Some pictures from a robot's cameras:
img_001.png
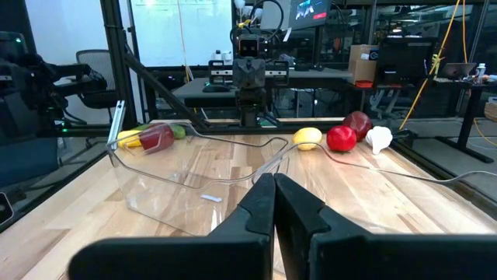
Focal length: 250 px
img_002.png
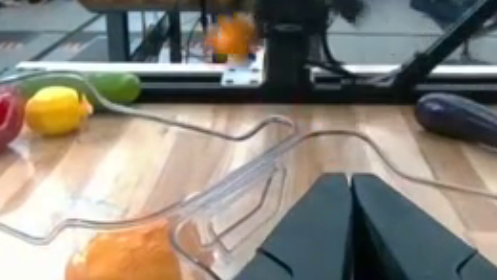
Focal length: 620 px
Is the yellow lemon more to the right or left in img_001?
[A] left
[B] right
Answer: [A]
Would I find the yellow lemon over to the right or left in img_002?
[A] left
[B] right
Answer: [A]
